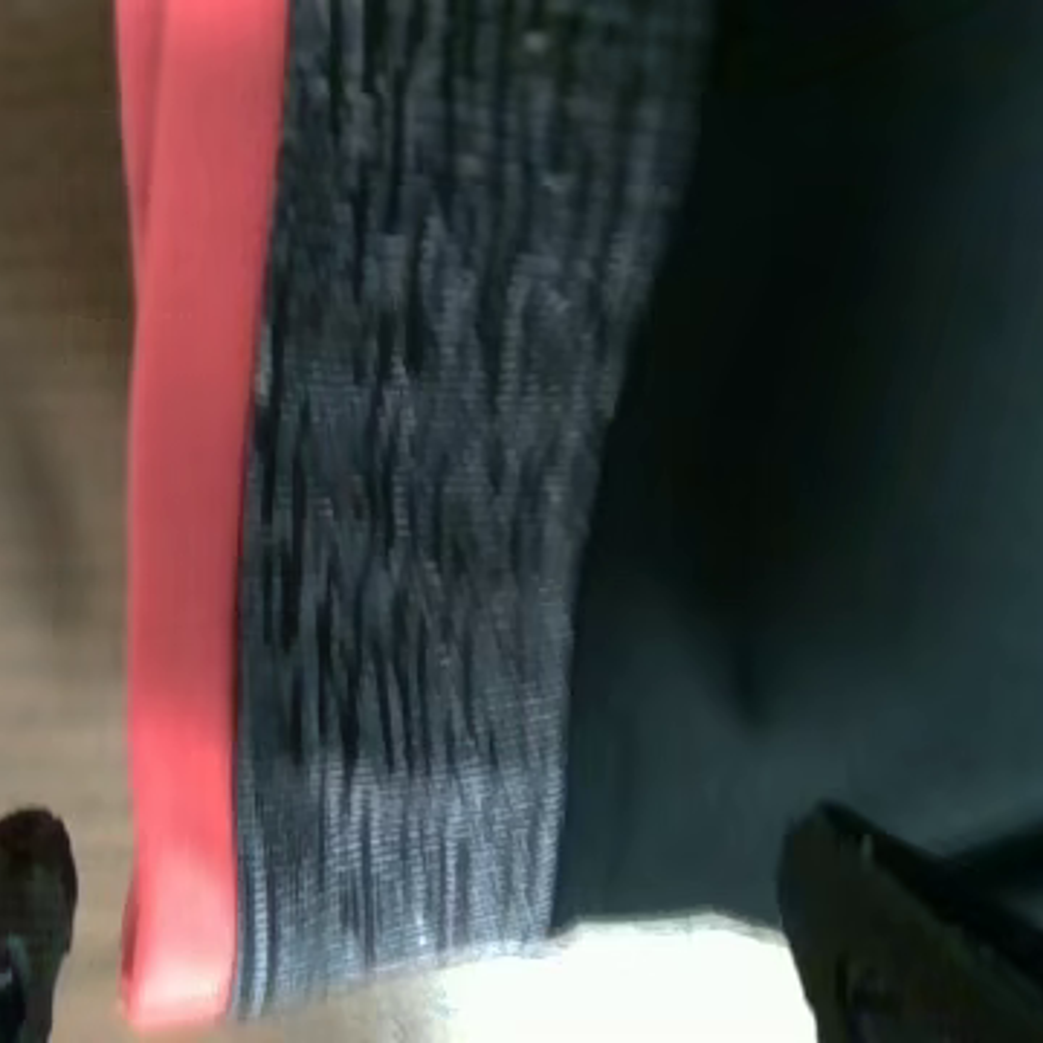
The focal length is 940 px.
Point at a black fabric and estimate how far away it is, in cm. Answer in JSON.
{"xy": [485, 117], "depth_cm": 9.1}
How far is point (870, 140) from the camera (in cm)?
9.2
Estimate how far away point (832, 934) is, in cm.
8.5
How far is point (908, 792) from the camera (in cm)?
12.2
